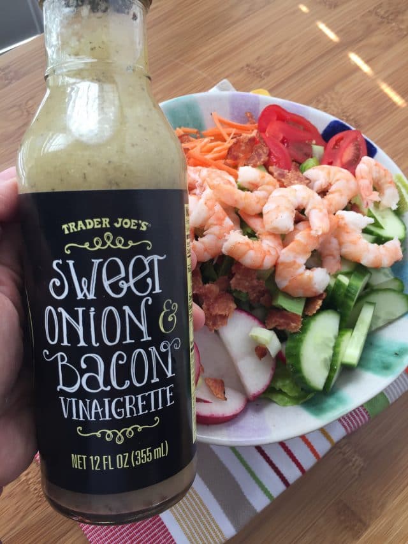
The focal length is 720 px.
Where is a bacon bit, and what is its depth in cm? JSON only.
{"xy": [215, 305], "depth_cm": 40.5}
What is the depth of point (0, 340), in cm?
32.0
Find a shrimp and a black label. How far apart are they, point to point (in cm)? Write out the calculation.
Shrimp: pixel (245, 196), depth ~ 40.5 cm
Black label: pixel (109, 337), depth ~ 29.1 cm
Offset in the image plane ~ 9.2 cm
Depth offset = 40.5 - 29.1 = 11.4 cm
Distance = sqrt(offset in the image plane**2 + depth offset**2) = sqrt(9.2**2 + 11.4**2) = 14.6 cm
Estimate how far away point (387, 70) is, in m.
0.50
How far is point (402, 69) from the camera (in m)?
0.50
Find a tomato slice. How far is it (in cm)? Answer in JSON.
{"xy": [289, 120], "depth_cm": 46.0}
